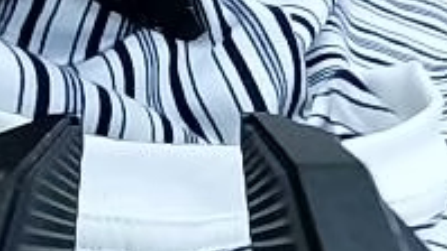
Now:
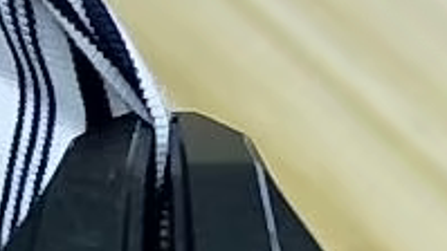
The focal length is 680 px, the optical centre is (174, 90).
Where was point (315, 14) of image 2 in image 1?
out of view
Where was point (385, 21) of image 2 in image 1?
out of view
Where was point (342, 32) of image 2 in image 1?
out of view
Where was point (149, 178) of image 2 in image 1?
on the gripper
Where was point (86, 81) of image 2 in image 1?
on the gripper
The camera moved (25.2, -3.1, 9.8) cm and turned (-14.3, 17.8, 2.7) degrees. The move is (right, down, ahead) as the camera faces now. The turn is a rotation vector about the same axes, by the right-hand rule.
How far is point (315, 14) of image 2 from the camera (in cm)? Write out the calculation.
Same point in image 1: out of view, so can't triangulate
Estimated depth ≈ 37.7 cm
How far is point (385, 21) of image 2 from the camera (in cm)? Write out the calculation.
Same point in image 1: out of view, so can't triangulate
Estimated depth ≈ 40.6 cm
